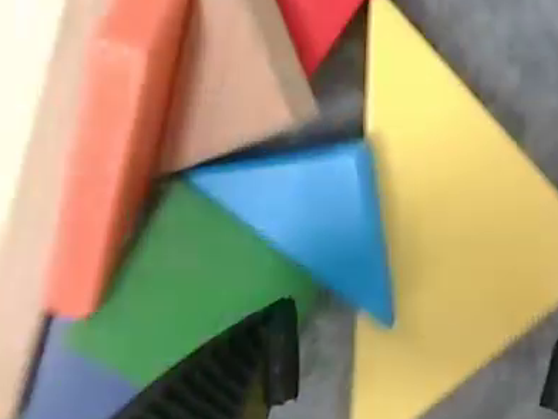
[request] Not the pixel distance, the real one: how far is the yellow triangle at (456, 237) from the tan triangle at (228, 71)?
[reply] About 5.1 cm, straight-line.
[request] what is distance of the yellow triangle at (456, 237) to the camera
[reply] Looks like 11.9 cm.
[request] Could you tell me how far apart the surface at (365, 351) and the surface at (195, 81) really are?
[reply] I get 6.2 cm.
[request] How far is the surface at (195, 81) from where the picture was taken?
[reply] Close to 11.2 cm.
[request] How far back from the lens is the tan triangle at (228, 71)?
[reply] I'd estimate 11.1 cm.
